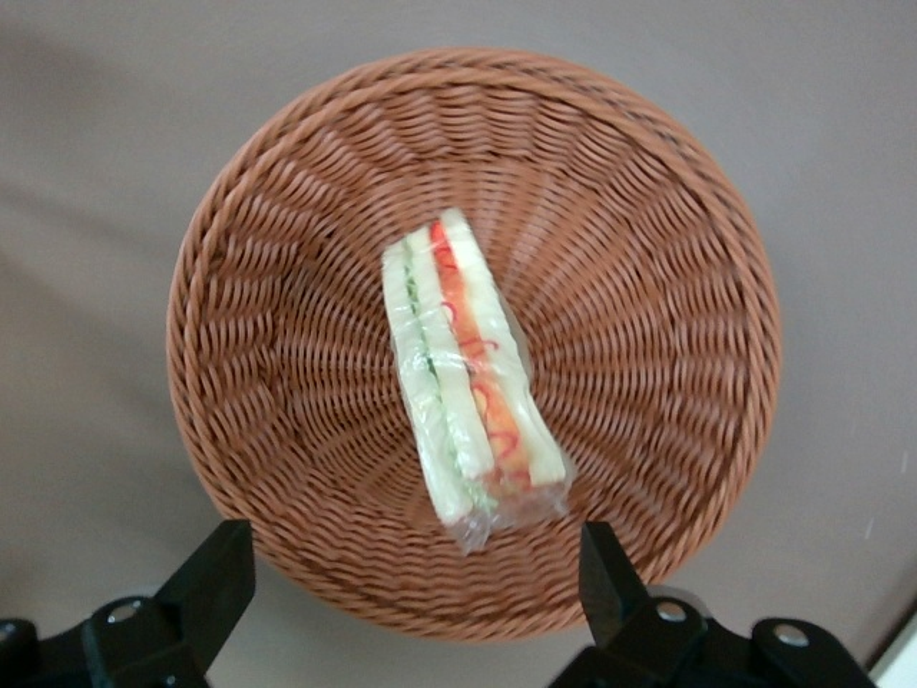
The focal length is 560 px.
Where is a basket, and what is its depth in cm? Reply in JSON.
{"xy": [645, 287], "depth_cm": 29.3}
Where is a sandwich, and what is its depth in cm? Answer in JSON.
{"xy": [466, 381], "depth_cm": 21.8}
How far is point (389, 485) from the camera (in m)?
0.326
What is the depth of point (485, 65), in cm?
23.3
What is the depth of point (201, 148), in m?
0.297
